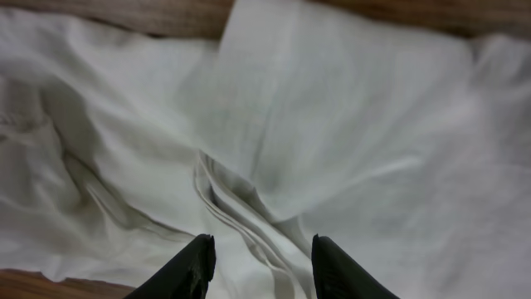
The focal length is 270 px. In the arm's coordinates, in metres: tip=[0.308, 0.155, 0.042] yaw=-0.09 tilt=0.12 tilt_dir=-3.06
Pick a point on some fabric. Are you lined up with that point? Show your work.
Fabric: at (333, 125)
Going straight down, the gripper lands at: (274, 175)
Offset right in the image ≈ 0.025 m
Offset up in the image ≈ 0.029 m
Image right, in the arm's axes = (cos(yaw), sin(yaw)) = (cos(-0.09), sin(-0.09)) = (0.996, -0.090)
Image up, in the arm's axes = (-sin(yaw), cos(yaw)) = (0.090, 0.996)
Move = offset right × image right + offset up × image up = 0.025 × (0.996, -0.090) + 0.029 × (0.090, 0.996) = (0.028, 0.027) m
New position = tip + move = (0.308, 0.155) + (0.028, 0.027) = (0.336, 0.182) m
Length of the move = √(0.028² + 0.027²) = 0.039 m
Lined up (within 0.02 m)? 0.039 ≥ 0.02, so no
